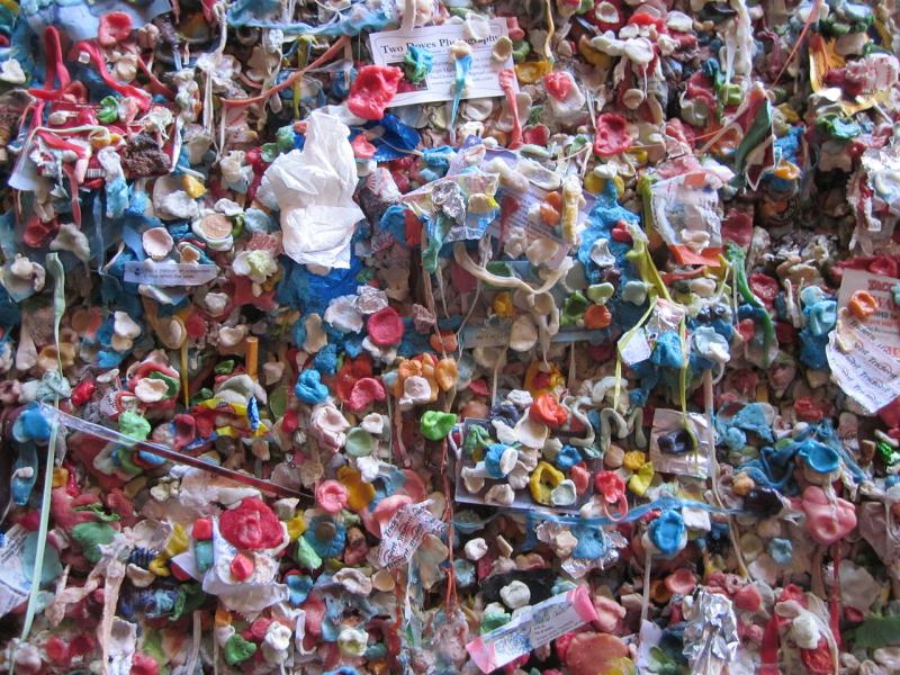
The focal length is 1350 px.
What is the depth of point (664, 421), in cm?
81.6
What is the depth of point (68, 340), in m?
0.80
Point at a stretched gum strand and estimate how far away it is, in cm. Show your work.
Position in the image: (293, 77)
Endpoints: (224, 105), (349, 43)
Size in pixels = √((349 - 224)² + (105 - 43)²) = 140 px
True size ≈ 8.5 cm
Distance = focal length × true size / size in pixels = 1350 × 8.5 / 140 = 82.0 cm
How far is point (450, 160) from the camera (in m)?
0.81
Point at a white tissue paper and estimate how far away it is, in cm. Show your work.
Position in the image: (316, 195)
Endpoints: (315, 263), (317, 111)
Size in pixels = √((317 - 315)² + (263 - 111)²) = 152 px
True size ≈ 8.8 cm
Distance = focal length × true size / size in pixels = 1350 × 8.8 / 152 = 78.2 cm
